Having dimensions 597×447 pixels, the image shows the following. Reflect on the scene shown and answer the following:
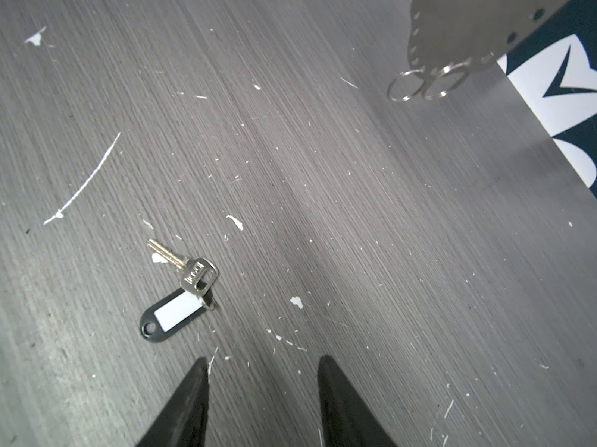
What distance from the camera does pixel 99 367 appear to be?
13.2 centimetres

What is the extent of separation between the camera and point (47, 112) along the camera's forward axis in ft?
0.527

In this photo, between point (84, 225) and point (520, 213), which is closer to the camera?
point (84, 225)

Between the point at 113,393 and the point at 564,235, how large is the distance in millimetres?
508

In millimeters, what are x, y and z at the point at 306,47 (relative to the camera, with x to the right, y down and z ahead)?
(7, -184, 286)

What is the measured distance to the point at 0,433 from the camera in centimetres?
10.9

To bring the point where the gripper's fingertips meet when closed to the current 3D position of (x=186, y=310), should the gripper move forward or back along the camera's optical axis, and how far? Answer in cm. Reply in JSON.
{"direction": "forward", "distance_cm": 6.3}

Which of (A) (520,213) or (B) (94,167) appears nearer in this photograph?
(B) (94,167)

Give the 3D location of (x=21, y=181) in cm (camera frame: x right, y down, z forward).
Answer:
(-18.1, -2.5, 14.2)

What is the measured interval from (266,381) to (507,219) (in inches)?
12.99

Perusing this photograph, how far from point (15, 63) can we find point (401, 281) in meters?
0.349

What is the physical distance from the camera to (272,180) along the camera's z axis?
0.217m

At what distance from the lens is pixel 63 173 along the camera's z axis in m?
0.153

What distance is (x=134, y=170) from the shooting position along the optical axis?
0.173 meters

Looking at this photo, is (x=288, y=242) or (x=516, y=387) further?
(x=516, y=387)

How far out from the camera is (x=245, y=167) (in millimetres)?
210

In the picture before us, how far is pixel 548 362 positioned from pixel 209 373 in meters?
0.330

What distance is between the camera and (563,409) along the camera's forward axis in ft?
0.875

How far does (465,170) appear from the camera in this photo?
1.074 feet

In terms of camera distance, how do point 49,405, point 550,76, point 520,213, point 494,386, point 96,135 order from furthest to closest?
1. point 550,76
2. point 520,213
3. point 494,386
4. point 96,135
5. point 49,405

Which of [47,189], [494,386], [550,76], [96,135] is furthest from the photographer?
[550,76]

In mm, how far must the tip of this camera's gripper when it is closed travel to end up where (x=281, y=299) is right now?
94

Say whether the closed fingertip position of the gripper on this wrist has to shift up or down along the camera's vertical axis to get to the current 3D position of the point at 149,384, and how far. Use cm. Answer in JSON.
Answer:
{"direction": "down", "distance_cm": 3.9}

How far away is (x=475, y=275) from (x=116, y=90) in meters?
0.369

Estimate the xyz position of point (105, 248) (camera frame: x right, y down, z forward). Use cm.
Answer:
(-12.8, 1.6, 15.1)

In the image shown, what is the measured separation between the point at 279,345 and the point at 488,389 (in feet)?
0.647

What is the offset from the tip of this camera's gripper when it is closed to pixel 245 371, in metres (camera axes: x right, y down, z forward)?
(-0.025, 0.041, 0.069)
